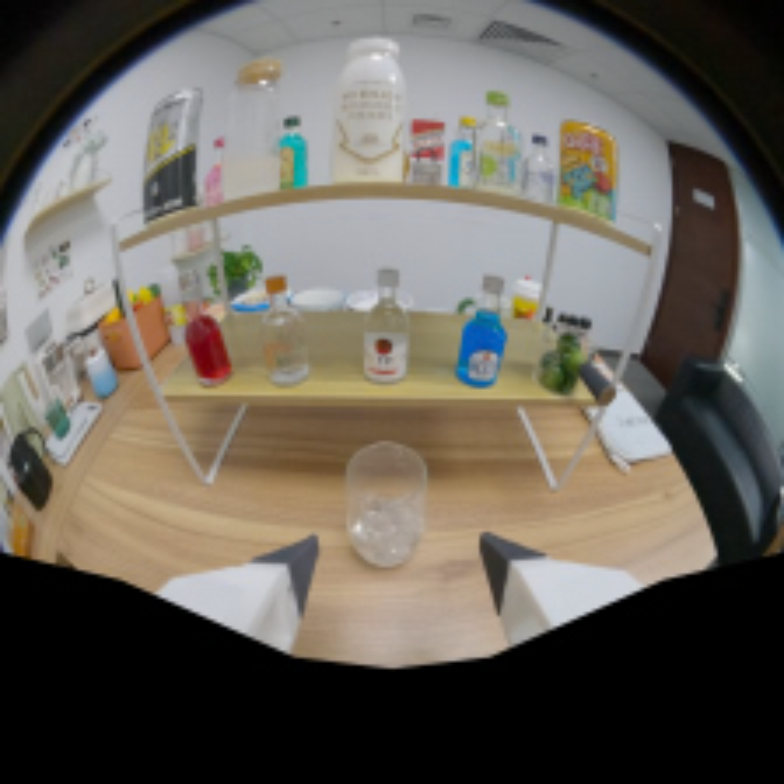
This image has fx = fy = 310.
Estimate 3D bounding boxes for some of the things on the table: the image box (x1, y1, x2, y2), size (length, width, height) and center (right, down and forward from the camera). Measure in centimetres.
clear glass cup: [346, 441, 427, 567], [6.7, 6.3, 13.5], [-0.6, 11.6, 26.2] cm

